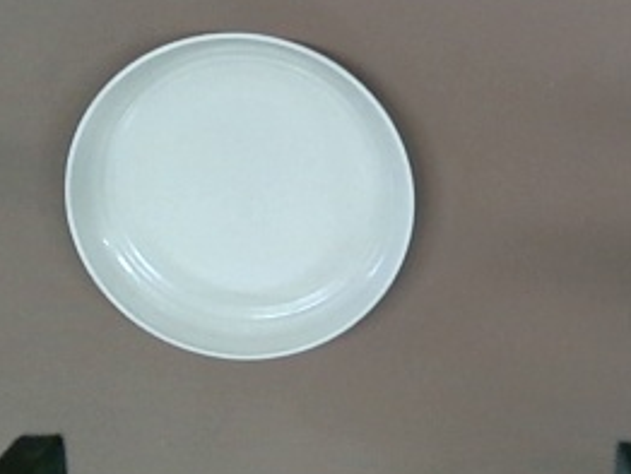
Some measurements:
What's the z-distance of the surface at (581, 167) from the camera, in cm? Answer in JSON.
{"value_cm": 53.7}
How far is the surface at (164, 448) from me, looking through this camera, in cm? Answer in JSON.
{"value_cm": 64.1}
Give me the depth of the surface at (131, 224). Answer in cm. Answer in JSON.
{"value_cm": 57.4}
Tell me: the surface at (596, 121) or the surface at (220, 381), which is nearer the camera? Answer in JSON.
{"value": "surface at (596, 121)"}
